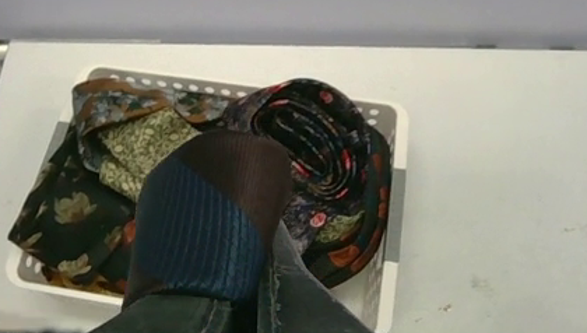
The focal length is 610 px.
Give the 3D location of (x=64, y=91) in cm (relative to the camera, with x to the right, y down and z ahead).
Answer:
(-24.0, -7.8, 62.7)

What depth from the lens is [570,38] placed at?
0.655 metres

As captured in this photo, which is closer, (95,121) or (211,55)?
(95,121)

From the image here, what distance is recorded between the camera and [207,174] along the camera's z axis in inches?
4.21

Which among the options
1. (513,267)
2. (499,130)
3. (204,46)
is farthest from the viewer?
(204,46)

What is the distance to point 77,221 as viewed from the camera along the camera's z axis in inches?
18.12

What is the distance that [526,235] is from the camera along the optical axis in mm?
563

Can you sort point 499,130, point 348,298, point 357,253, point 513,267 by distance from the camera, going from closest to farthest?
point 357,253, point 348,298, point 513,267, point 499,130

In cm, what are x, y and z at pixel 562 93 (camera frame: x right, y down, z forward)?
(28.0, -7.6, 63.3)

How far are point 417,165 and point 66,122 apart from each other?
1.075 ft

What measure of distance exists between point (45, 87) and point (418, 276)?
0.424 meters

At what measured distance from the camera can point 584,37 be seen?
651 mm

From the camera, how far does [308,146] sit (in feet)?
1.690

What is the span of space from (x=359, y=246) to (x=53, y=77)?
1.262 ft

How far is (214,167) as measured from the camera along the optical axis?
107mm

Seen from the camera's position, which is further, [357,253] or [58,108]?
[58,108]

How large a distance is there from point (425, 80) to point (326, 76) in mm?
104

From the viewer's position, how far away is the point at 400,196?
1.603 feet

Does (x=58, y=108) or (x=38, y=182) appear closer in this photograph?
(x=38, y=182)

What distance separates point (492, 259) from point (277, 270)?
490 millimetres

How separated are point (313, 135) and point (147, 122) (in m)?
0.140

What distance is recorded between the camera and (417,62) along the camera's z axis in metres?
0.650

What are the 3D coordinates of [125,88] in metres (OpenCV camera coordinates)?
(-0.146, -0.067, 0.518)
